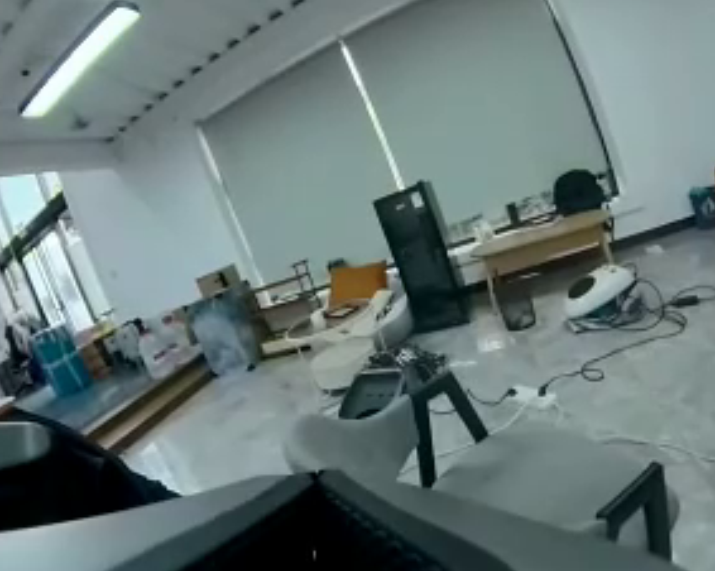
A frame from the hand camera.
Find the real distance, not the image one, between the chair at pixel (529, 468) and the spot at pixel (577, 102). Approx. 3.10 m
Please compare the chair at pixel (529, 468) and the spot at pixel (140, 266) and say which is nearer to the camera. The chair at pixel (529, 468)
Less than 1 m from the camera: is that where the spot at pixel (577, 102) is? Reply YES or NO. NO
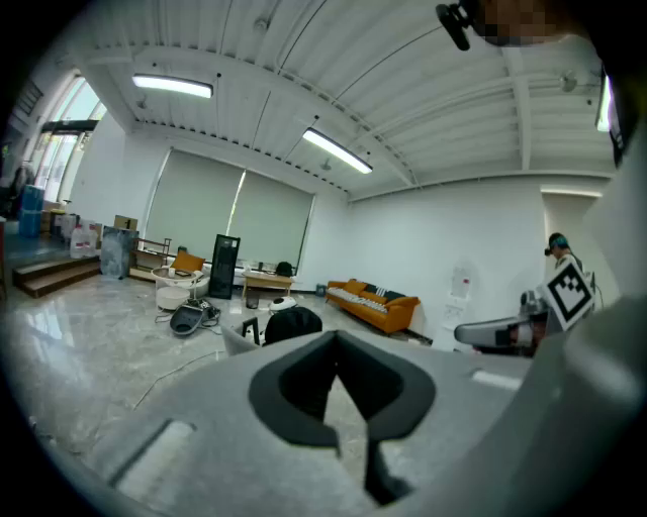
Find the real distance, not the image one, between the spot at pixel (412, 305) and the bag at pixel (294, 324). Approx. 2.20 m
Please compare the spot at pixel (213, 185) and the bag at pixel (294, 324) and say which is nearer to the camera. The bag at pixel (294, 324)
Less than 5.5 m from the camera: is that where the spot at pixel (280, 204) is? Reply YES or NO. YES
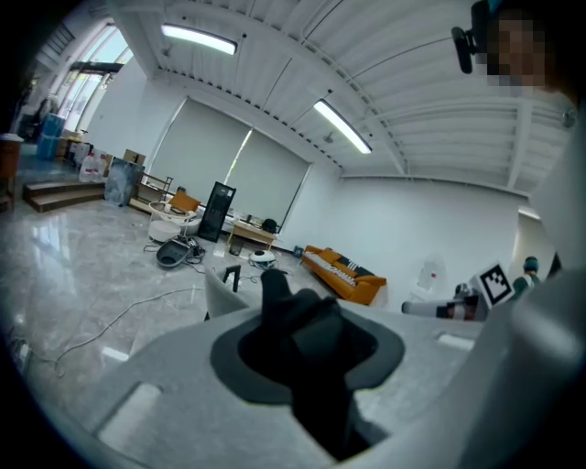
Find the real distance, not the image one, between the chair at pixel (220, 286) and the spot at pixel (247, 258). Approx. 2.13 m
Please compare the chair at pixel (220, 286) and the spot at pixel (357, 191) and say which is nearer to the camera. The chair at pixel (220, 286)
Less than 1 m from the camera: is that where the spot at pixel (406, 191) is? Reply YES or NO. NO
